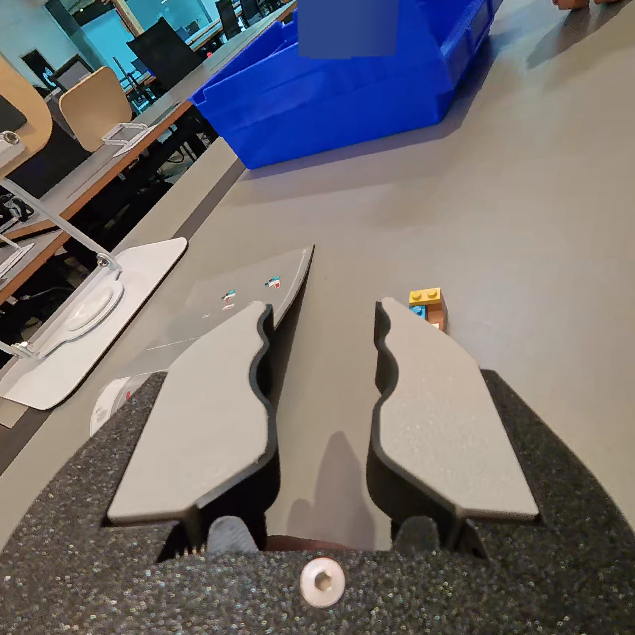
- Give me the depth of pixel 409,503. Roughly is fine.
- 7 centimeters
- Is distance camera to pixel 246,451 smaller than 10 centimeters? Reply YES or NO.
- YES
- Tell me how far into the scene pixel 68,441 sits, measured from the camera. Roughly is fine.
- 29 centimeters
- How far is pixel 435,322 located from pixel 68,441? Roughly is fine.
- 29 centimeters
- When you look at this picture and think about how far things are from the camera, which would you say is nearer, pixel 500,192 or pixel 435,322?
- pixel 435,322
